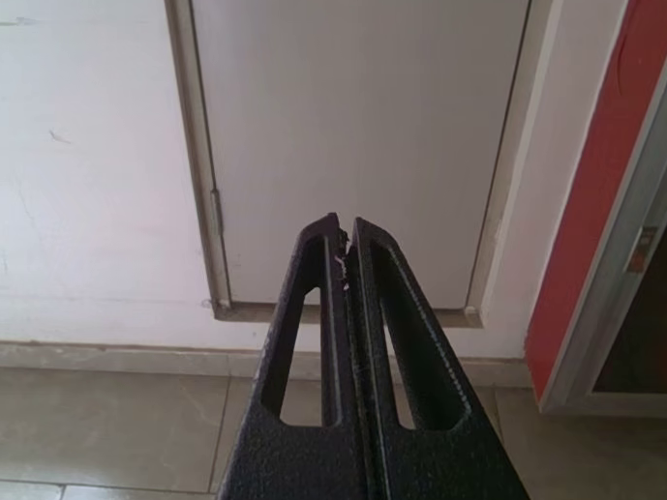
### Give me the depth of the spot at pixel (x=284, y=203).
1.17 m

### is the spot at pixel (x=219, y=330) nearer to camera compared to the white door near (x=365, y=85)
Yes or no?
No

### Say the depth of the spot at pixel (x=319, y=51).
0.99 m

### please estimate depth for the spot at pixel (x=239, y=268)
1.28 m

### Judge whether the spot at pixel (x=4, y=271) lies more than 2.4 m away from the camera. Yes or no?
No

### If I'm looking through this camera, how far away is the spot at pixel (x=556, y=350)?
1.13 m

